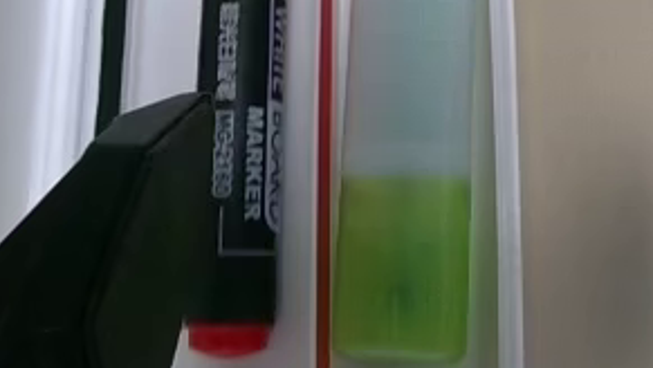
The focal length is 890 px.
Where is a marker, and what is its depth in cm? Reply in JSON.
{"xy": [245, 77], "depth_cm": 17.7}
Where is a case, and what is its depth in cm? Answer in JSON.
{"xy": [512, 232], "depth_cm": 17.4}
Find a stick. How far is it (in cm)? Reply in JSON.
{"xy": [409, 77], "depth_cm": 18.0}
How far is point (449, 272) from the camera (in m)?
0.166
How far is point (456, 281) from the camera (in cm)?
16.7
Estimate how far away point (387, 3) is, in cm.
18.6
